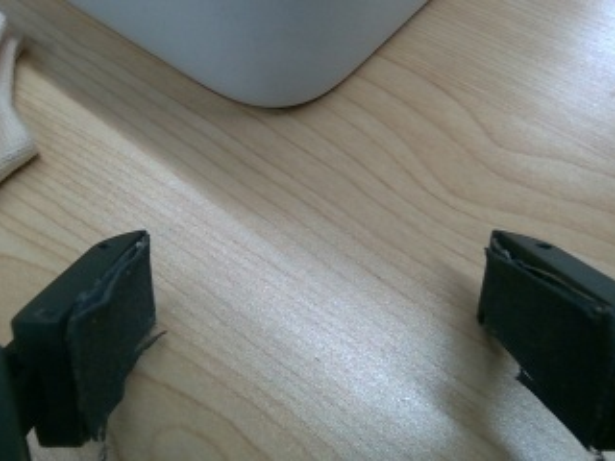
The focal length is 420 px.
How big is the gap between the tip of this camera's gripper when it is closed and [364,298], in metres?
0.018

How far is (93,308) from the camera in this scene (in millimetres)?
62

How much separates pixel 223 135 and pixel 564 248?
10.1 cm

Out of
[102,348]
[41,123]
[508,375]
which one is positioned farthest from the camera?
[41,123]

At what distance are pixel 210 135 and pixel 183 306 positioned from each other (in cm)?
5.5

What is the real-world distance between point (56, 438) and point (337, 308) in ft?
0.211

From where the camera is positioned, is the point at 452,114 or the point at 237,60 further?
the point at 452,114

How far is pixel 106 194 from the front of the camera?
11.6 cm

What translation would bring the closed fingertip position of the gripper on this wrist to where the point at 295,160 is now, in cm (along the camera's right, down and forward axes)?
(-0.5, -2.7, 1.2)

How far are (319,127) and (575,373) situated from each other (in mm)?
92

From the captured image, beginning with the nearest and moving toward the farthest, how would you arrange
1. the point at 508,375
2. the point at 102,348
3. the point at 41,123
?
the point at 102,348 < the point at 508,375 < the point at 41,123

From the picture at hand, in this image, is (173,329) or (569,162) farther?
(569,162)

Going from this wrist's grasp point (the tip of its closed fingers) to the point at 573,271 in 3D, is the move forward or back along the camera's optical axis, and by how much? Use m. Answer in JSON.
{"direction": "back", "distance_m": 0.041}

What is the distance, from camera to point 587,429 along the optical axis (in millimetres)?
66

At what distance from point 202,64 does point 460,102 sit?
8.3 cm

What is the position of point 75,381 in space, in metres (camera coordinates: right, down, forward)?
(-0.034, 0.022, 0.058)

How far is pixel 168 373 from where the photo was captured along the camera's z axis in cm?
9.5

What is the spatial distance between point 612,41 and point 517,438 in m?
0.145

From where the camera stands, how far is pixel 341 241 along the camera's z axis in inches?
4.45

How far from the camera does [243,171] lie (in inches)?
4.80

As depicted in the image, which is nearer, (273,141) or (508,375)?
(508,375)

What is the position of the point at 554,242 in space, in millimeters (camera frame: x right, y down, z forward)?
(66, 3, 116)

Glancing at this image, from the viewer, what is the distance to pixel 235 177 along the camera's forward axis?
0.397 feet

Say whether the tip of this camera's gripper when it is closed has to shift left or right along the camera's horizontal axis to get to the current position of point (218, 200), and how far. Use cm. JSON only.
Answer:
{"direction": "left", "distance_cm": 2.7}

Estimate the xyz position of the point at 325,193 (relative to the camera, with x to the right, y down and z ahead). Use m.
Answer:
(0.005, -0.011, 0.120)

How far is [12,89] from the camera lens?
132 millimetres

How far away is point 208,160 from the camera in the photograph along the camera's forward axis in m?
0.123
